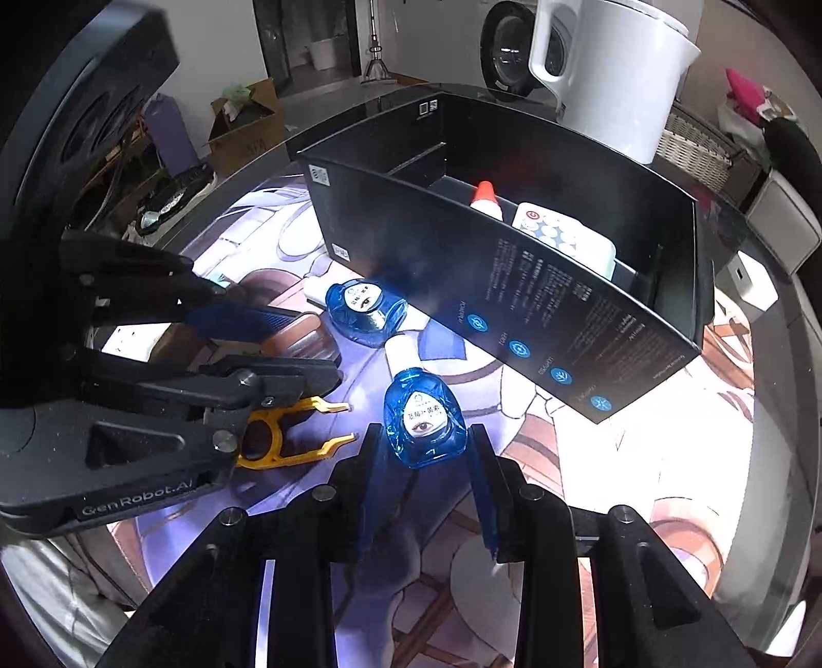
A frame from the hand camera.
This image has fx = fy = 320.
If this photo were rotated 90 degrees counterclockwise, would the small blue bottle at pixel (424, 421) be above or below the yellow clip? Return JSON.
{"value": "above"}
Cropping steadily from the right border, which object starts losing pixels first: the yellow clip or the small blue bottle at pixel (424, 421)? Return JSON.
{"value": "the small blue bottle"}
